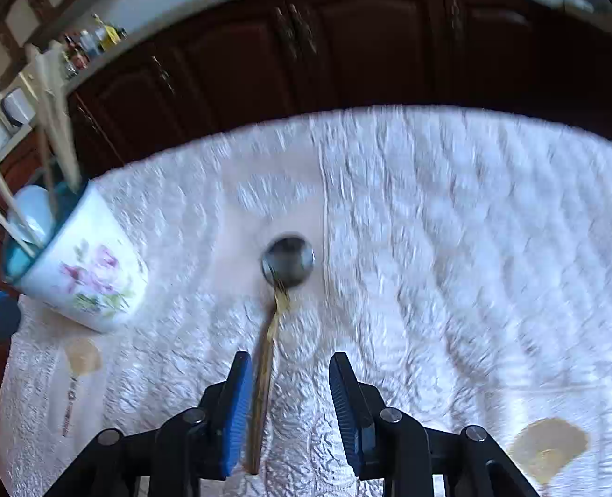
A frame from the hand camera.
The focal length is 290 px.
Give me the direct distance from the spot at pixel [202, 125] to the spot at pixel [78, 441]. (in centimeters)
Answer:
About 93.5 centimeters.
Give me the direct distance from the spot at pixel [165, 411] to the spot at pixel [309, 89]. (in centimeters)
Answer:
About 83.1 centimeters.
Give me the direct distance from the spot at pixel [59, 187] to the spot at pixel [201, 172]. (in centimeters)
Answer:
About 14.9 centimeters.
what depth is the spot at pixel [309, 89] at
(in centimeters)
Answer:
Approximately 74.8 centimeters.
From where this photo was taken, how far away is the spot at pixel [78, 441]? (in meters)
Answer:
Approximately 0.148 meters.
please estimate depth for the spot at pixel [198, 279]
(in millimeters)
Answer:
That's 229 millimeters.
